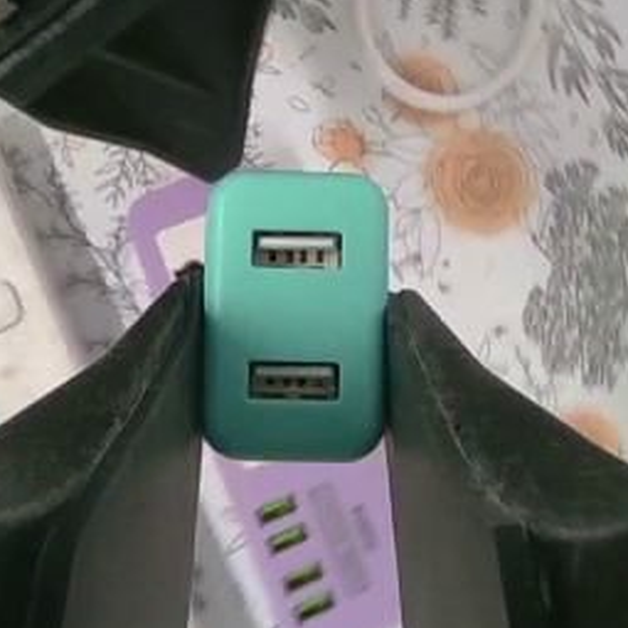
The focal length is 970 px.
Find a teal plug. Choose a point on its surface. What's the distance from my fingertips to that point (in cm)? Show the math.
Where the fingertips would meet: pixel (296, 308), depth: about 14.9 cm
Teal plug: pixel (294, 242), depth: about 13.4 cm
Forward = object depth - fingertip depth = 13.4 - 14.9 = -1.5 cm
Right of the fingertips: about 0.0 cm
Down from the fingertips: about -1.1 cm
Total distance = sqrt(forward^2 + right^2 + down^2) = sqrt((-1.5)^2 + 0.0^2 + (-1.1)^2) = 1.9 cm
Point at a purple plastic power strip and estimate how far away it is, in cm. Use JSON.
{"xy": [333, 592], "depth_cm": 30.1}
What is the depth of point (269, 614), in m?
0.326
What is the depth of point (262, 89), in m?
0.375
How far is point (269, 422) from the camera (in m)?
0.131
